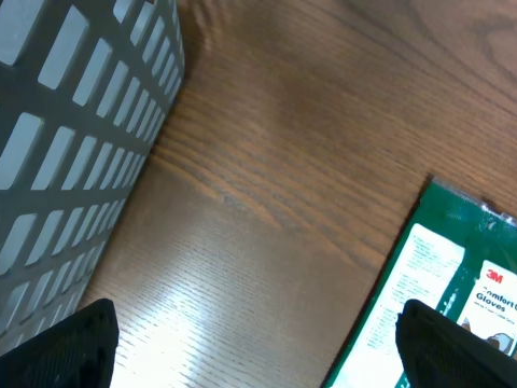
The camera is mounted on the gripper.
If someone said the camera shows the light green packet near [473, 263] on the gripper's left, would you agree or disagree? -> disagree
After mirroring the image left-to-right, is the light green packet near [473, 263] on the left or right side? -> left
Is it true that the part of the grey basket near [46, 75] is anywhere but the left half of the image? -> no
